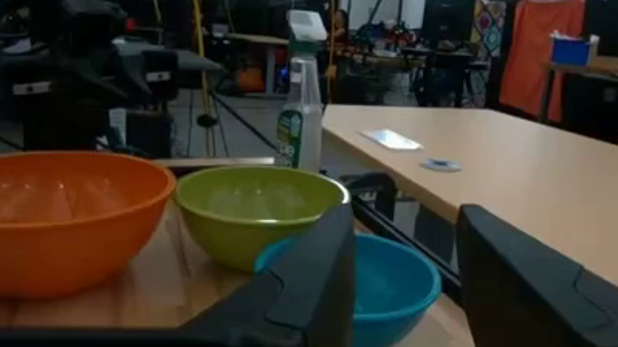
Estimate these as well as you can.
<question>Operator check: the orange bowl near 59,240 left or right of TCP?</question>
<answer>Left.</answer>
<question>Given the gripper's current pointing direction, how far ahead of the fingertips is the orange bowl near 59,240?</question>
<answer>23.7 centimetres.</answer>
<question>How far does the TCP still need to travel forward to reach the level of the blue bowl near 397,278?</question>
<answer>28.7 centimetres.</answer>
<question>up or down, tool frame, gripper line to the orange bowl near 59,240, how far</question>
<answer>15.2 centimetres down.</answer>
